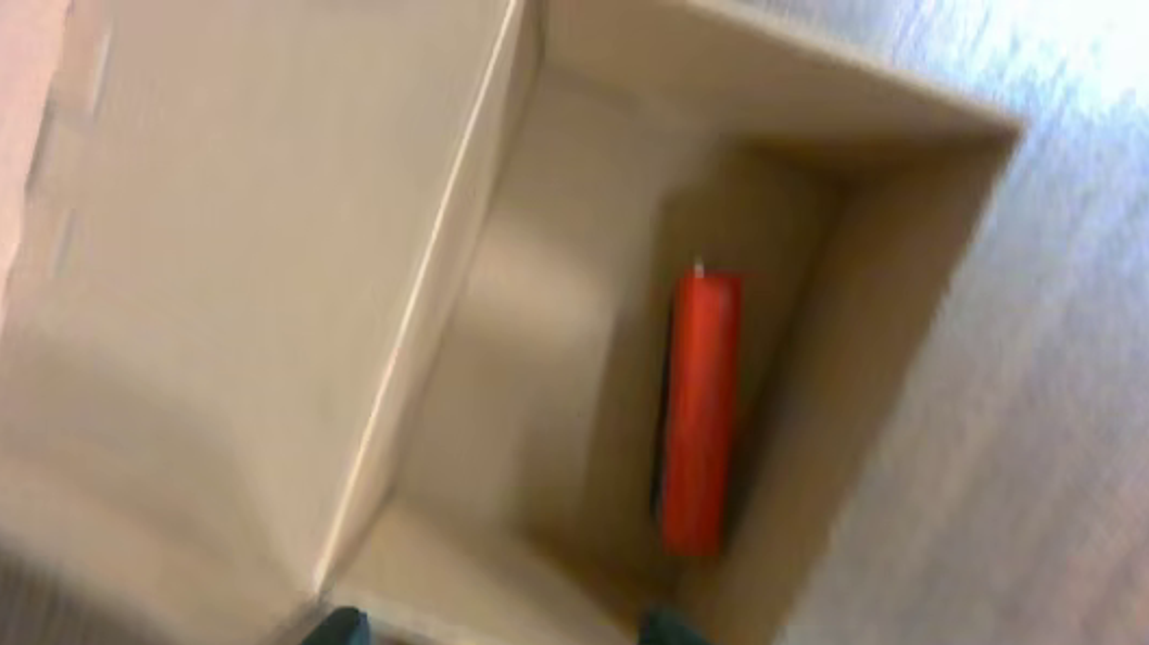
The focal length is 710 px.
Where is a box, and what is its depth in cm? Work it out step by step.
Pixel: (305, 400)
Edges: (43, 125), (841, 495)
Size in pixels = sqrt((841 - 43)**2 + (495 - 125)**2) = 880 px
Real size ~ 25.7 cm
Depth = focal length * real size / size in pixels = 710 * 25.7 / 880 = 20.7 cm
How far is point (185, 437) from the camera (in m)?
0.208
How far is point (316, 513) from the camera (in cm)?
20.3
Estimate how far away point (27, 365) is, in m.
0.219
